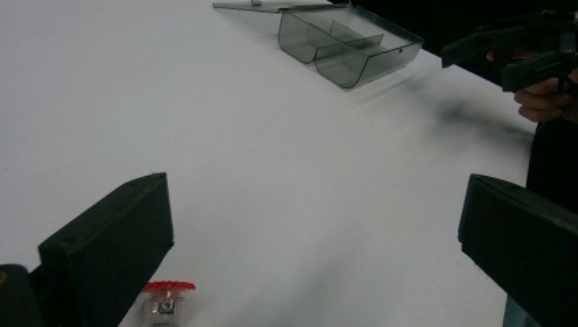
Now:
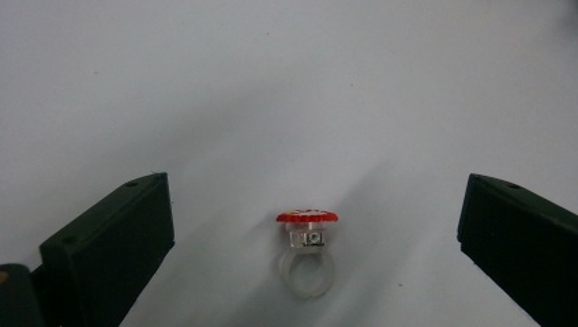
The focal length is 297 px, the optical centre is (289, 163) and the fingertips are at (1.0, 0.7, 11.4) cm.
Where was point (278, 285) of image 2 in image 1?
out of view
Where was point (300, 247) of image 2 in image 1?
[154, 316]
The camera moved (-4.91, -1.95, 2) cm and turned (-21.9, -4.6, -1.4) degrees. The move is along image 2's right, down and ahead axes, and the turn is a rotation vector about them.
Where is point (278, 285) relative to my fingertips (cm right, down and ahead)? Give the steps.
Same point in image 1: out of view, so can't triangulate
Depth ≈ 12.2 cm
Right of the camera = (x - centre x) × depth / focal length = (278 - 289) × 12.2 / 297 = -0.5 cm
Down from the camera = (y - centre y) × depth / focal length = (285 - 163) × 12.2 / 297 = 5.0 cm
From the fingertips = (right, down, depth) - fingertips = (-0.5, 5.0, 12.2) - (1.0, 0.7, 11.4) = (-1.5, 4.3, 0.8) cm
Between the fingers? no
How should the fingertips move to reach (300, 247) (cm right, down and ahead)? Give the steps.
Same point in image 1: (154, 316)
Lens distortion: small
Corrected for the turn = (154, 316) rotated by (21.9, 4.6, 1.4) degrees = (192, 186)
Shift in x = 192 - 300 = -108 px
Pixels from centre = 192 - 289 = -97 px
Depth = (focal length × move right - pixels from centre × move ahead) / shift = (297 × (-4.91) - (-97) × 2) / (-108) = (-1458.27 - (-194)) / (-108) = -1264.27 / (-108) = 11.7 cm
Right of the camera = (x - centre x) × depth / focal length = (300 - 289) × 11.7 / 297 = 0.4 cm
Down from the camera = (y - centre y) × depth / focal length = (247 - 163) × 11.7 / 297 = 3.3 cm
From the fingertips = (right, down, depth) - fingertips = (0.4, 3.3, 11.7) - (1.0, 0.7, 11.4) = (-0.6, 2.6, 0.3) cm
Between the fingers? no
